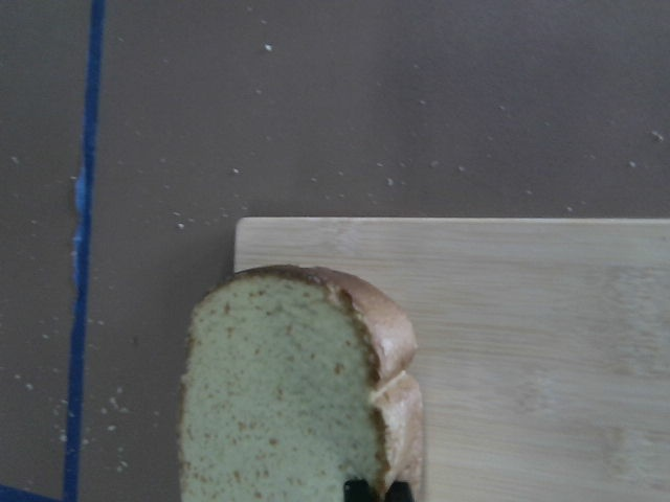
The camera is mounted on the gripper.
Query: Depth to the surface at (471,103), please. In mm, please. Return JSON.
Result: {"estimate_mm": 210}
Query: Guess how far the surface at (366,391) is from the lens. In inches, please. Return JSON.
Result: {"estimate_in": 5.6}
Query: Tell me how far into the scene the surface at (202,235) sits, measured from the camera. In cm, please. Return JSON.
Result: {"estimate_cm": 24.7}
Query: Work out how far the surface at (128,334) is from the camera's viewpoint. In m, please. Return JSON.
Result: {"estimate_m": 0.258}
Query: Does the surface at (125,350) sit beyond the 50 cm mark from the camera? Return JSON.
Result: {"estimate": false}
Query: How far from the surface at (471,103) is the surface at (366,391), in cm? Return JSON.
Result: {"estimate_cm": 13.5}
